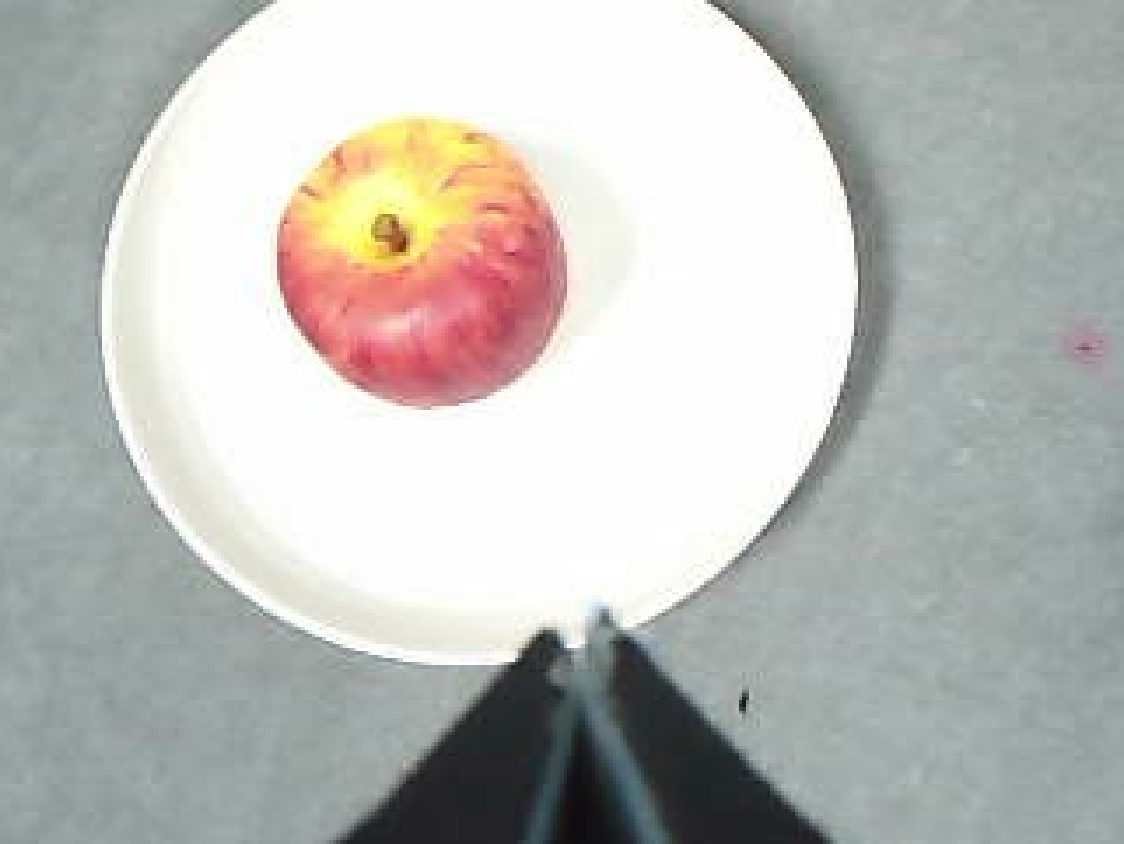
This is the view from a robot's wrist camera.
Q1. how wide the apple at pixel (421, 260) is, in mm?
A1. Around 68 millimetres.

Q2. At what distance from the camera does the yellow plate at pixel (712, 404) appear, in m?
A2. Around 0.434 metres.

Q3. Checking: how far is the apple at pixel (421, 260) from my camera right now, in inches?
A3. Around 15.1 inches.

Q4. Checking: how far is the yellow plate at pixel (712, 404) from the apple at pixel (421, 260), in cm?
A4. Around 9.7 centimetres.

